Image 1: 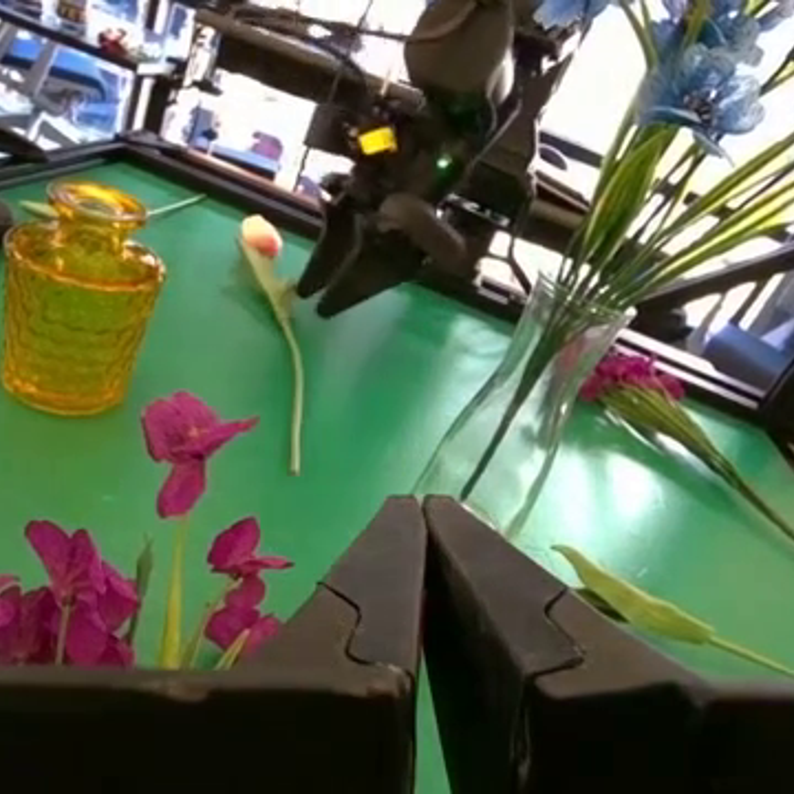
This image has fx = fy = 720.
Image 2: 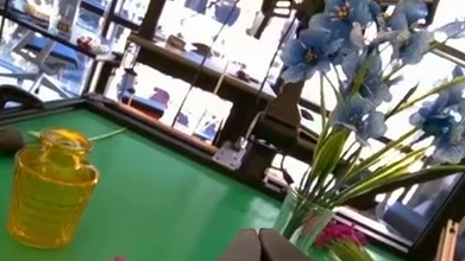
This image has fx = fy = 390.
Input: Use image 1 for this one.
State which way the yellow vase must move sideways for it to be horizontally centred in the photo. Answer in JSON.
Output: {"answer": "right"}
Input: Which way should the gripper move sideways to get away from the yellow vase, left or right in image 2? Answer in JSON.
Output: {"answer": "right"}
